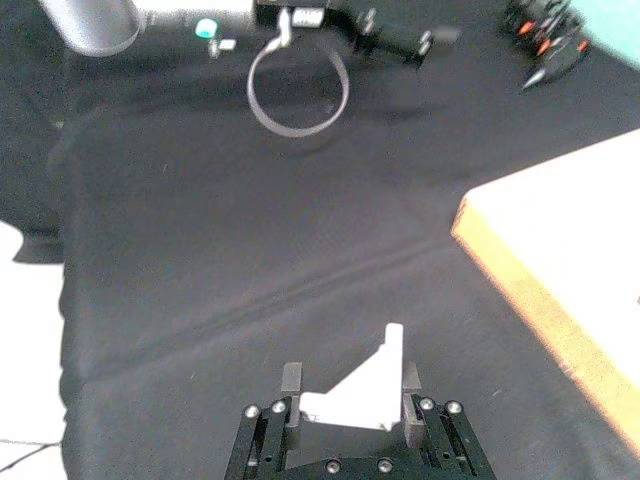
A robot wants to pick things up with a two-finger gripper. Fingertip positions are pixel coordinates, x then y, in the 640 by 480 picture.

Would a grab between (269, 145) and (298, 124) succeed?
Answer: No

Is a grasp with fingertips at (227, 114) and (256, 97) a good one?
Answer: No

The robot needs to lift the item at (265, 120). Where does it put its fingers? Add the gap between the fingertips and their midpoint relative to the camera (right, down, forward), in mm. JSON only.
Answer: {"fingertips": [[246, 130], [276, 111]], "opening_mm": 38, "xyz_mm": [-54, -114, 371]}

